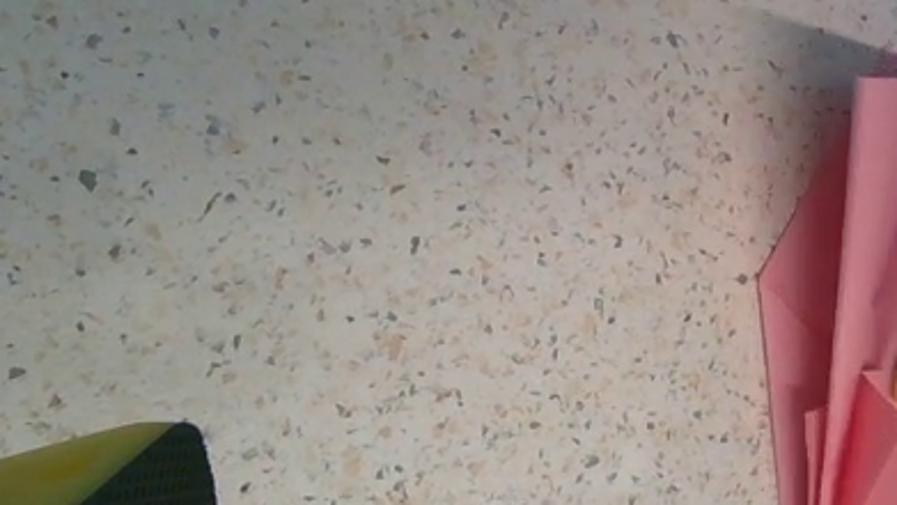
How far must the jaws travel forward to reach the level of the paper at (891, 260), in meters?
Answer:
0.17 m
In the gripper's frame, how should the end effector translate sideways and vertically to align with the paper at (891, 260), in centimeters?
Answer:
right 10 cm, then down 9 cm
